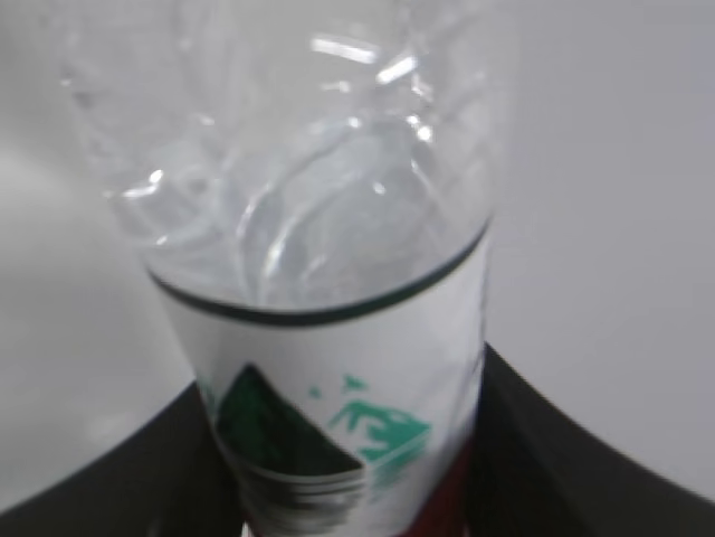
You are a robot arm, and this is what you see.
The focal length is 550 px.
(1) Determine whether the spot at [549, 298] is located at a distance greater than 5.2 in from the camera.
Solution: Yes.
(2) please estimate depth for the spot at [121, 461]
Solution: The spot at [121, 461] sits about 7.4 cm away.
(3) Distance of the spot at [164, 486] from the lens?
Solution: Estimated at 6.8 cm.
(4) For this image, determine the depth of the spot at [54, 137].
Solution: I'd say 23.3 cm.
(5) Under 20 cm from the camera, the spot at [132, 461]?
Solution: Yes.
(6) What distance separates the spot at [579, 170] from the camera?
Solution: The spot at [579, 170] sits about 32.4 cm away.
